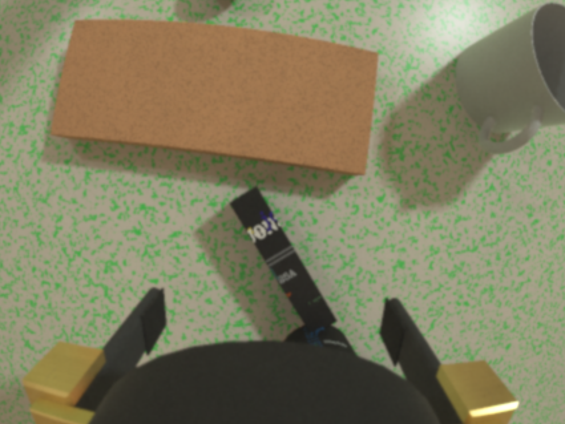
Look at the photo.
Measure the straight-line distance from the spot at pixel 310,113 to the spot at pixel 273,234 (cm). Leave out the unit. 9
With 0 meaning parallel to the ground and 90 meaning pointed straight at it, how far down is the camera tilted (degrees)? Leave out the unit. 83
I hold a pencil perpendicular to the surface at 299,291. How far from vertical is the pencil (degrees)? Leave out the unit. 0
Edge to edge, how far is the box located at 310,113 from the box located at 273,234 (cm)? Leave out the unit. 2
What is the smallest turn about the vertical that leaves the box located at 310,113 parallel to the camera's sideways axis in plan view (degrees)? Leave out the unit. 8
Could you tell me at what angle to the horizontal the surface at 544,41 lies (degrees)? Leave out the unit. 90
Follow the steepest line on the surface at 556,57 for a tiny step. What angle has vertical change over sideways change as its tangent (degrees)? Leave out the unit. 90
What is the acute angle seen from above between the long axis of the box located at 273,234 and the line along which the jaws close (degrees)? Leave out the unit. 57
